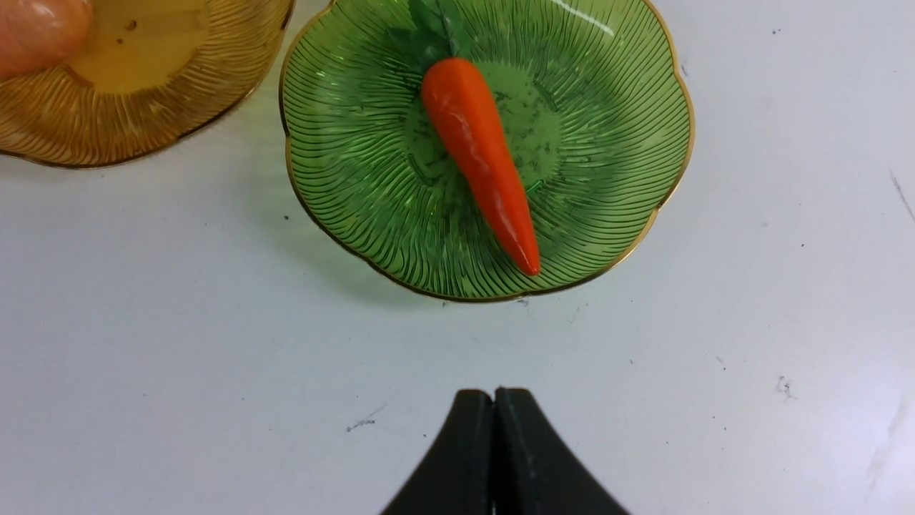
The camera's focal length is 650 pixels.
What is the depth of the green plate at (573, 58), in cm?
38.1
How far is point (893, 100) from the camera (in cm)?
44.6
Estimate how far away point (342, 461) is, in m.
0.37
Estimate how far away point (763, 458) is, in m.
0.09
